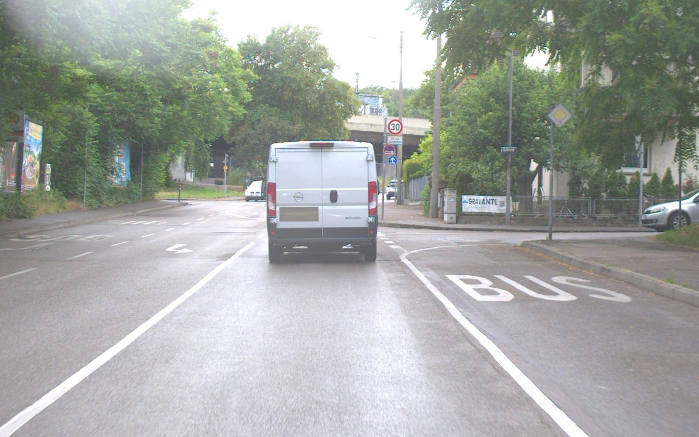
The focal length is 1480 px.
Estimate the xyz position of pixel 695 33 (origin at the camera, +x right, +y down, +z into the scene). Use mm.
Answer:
(6498, -3451, 27655)

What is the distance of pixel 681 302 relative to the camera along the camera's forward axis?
18.8 meters

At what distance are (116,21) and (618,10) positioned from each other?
55.5ft

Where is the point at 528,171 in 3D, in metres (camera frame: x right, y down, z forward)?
(7.29, -1.89, 60.04)

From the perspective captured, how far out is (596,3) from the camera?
3088cm

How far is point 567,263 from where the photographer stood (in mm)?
28021

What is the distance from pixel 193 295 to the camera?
19.4 m

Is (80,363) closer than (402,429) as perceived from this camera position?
No

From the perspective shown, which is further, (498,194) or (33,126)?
(498,194)

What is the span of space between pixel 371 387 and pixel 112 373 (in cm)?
219

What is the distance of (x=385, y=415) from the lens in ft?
32.3

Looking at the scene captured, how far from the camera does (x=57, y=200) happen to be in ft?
176

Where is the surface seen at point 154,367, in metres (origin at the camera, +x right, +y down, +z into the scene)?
(-1.57, 1.20, 11.99)

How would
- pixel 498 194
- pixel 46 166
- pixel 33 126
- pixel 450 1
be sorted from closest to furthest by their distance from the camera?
pixel 450 1
pixel 33 126
pixel 46 166
pixel 498 194

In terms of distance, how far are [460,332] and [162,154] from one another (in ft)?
214

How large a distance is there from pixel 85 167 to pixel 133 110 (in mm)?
7023

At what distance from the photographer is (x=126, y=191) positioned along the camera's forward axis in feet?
228

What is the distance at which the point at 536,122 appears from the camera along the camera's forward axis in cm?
4896

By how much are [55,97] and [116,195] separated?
21.6 metres

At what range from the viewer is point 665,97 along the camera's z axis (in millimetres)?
28293

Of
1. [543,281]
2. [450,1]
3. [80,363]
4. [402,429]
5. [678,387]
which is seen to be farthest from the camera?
[450,1]

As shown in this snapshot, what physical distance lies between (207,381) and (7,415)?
2068 millimetres

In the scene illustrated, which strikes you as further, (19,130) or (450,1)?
(19,130)
